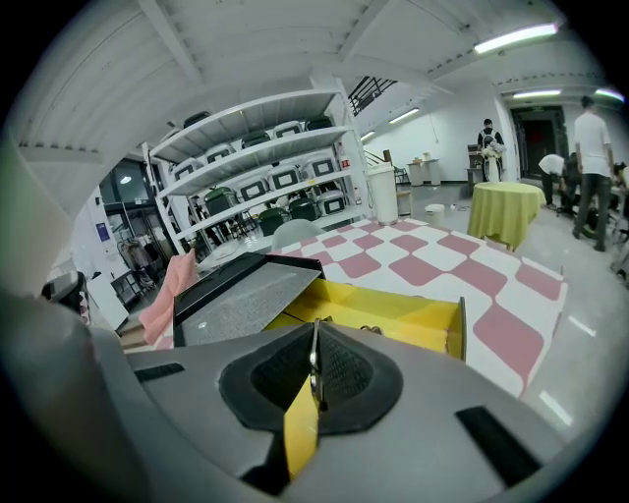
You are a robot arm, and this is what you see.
<question>The point at (339,143) and the black box at (246,301): which is further from the camera?</question>
<answer>the point at (339,143)</answer>
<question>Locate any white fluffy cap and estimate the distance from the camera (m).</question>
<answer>no white fluffy cap visible</answer>
<question>what is distance of the yellow container at (422,315) to the camera</question>
<answer>about 0.14 metres</answer>
